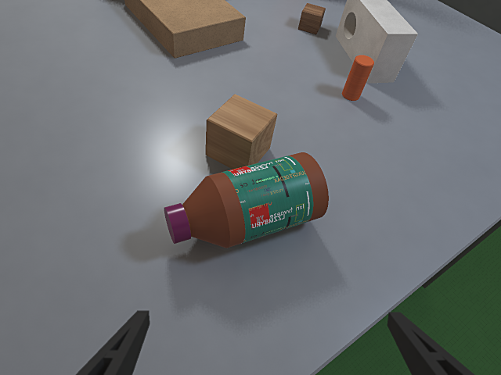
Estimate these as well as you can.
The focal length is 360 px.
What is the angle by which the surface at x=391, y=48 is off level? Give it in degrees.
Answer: 90 degrees
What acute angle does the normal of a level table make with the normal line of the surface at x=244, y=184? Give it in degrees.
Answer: 4 degrees
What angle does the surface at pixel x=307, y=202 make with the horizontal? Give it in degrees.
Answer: 58 degrees
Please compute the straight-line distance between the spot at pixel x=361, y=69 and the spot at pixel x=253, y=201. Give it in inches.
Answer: 9.9 inches
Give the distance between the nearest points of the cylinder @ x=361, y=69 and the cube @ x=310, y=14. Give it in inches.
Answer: 5.4 inches
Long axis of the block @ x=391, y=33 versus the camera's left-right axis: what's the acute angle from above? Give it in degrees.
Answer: 78 degrees
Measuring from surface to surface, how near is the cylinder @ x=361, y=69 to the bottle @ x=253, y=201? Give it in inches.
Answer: 6.7 inches
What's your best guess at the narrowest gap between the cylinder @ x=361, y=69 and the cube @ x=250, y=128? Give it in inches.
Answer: 5.7 inches
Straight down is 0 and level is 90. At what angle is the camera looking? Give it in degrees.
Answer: 39 degrees
